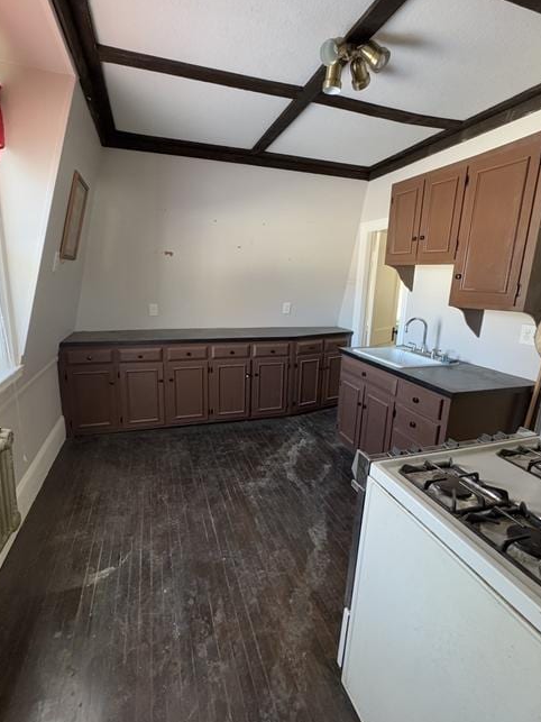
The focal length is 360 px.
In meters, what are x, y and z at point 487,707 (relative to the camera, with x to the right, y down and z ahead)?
(0.45, 0.71, 0.78)

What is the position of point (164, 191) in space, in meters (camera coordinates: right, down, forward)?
(-0.96, -1.53, 3.21)

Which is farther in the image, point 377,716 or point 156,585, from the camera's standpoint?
point 156,585

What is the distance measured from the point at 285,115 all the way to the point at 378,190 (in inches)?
59.3

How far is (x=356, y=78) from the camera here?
5.75 ft

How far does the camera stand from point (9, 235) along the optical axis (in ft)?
5.90

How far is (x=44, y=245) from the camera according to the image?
1.88 meters

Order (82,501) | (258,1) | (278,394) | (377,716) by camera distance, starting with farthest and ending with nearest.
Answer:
1. (278,394)
2. (82,501)
3. (258,1)
4. (377,716)

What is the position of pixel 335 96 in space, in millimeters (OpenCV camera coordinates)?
(387, -1611, 2182)

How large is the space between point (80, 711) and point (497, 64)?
3266mm

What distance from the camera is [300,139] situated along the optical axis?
2893 mm

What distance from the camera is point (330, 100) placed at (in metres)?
2.22

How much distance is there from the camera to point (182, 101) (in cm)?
231

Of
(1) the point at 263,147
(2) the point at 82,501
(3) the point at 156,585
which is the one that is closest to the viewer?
(3) the point at 156,585

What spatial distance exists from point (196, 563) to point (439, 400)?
1593 millimetres

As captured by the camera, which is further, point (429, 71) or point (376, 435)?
point (376, 435)

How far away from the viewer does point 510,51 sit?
1.71 m

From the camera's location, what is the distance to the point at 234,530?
2146mm

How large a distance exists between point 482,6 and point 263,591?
2.66 meters

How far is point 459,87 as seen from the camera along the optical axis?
2039mm

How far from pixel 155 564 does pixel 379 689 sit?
3.85ft

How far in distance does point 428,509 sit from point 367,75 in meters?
1.94

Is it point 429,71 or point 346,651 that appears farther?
point 429,71
